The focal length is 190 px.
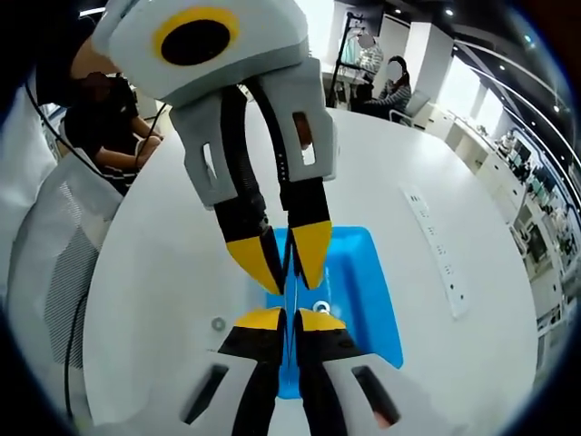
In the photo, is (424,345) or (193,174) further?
(424,345)

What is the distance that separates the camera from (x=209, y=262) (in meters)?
0.224

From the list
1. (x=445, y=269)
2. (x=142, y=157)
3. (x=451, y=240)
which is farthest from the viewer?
(x=142, y=157)

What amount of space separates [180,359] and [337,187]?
1.151 ft

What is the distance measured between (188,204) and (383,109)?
2061 millimetres

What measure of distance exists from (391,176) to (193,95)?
0.419 m

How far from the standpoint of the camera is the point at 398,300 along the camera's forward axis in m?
0.214

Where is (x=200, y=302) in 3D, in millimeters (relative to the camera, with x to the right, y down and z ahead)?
(-106, 92, 191)

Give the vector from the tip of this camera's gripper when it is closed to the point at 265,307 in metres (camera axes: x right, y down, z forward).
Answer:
(-0.033, 0.034, 0.073)

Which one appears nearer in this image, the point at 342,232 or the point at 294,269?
the point at 294,269

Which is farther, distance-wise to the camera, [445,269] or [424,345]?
[445,269]

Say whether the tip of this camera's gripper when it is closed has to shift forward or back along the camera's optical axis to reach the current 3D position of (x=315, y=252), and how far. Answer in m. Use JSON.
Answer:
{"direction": "back", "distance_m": 0.021}

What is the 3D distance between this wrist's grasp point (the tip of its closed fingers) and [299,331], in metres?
0.039

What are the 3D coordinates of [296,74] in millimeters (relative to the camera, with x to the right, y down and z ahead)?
(3, -72, 73)

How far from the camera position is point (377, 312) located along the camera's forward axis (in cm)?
17.6

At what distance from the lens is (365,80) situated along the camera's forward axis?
1638 mm

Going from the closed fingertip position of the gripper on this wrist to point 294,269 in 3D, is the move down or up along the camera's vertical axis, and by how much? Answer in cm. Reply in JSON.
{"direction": "up", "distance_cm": 3.3}

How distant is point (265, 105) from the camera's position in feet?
0.273

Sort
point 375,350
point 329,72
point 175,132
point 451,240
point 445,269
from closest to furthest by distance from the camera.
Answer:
point 375,350
point 445,269
point 451,240
point 175,132
point 329,72

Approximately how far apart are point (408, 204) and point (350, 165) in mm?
148

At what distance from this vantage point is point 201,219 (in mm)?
262

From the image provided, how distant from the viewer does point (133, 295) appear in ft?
0.574

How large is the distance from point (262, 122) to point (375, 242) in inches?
16.71

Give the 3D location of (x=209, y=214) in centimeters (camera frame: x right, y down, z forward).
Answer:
(-12.2, -1.1, 26.9)

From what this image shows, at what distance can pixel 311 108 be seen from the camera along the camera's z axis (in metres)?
0.081

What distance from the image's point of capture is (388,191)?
34.9 cm

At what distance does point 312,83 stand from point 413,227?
315mm
